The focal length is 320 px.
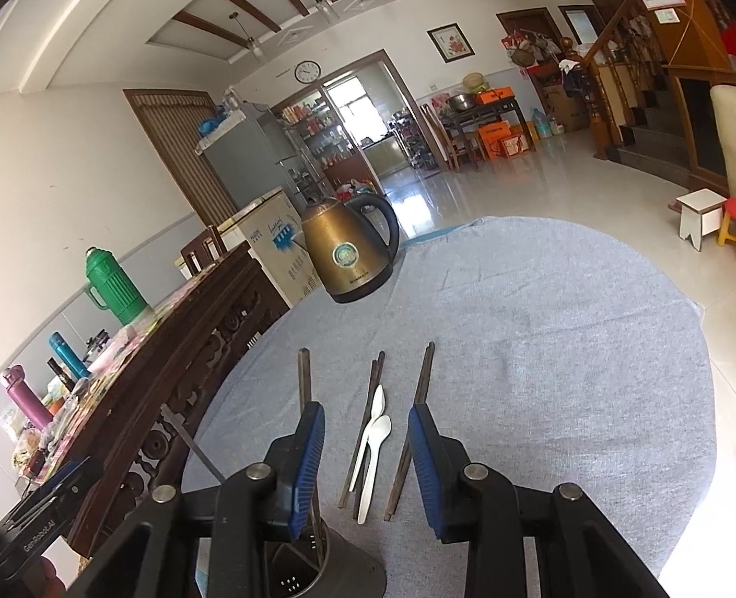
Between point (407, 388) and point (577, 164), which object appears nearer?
point (407, 388)

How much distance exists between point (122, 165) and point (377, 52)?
141.26 inches

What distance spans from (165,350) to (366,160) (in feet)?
14.350

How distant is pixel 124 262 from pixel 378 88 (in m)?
4.075

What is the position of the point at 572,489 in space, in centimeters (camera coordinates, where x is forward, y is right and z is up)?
(6.2, 5.5, -4.9)

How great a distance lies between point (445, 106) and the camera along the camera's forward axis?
11.514 feet

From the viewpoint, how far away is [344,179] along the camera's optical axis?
14.617ft

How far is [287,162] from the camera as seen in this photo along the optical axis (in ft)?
9.384

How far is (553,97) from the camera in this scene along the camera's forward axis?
3.279 metres

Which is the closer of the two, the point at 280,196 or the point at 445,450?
the point at 445,450

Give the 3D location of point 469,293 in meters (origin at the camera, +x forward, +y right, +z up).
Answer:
(0.499, 0.163, 0.011)

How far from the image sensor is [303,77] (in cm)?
371.3

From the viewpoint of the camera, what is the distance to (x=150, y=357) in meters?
0.534

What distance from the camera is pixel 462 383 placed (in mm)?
357

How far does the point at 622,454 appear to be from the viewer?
7.34 inches

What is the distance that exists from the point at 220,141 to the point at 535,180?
9.536ft

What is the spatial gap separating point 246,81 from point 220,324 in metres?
4.577

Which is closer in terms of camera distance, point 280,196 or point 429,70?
point 280,196

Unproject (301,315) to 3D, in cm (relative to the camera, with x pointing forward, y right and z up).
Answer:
(75.7, -15.8, -3.9)

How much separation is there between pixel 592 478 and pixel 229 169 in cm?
327.8

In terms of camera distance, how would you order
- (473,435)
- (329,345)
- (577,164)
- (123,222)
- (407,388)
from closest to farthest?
(473,435) < (407,388) < (329,345) < (123,222) < (577,164)

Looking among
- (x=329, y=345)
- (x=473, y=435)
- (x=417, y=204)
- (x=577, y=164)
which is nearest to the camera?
(x=473, y=435)

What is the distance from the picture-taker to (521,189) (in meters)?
2.425
